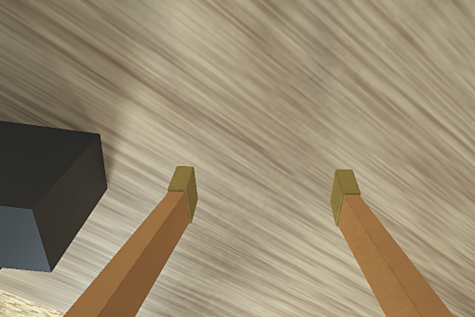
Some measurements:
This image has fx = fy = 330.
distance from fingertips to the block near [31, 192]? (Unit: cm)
10.4 cm.
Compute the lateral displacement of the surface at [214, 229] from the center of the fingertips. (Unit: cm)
Left by 3.6 cm.
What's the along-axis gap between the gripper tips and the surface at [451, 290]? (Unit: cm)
3.3 cm.
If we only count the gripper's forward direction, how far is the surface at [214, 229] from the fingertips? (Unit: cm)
3.6 cm.
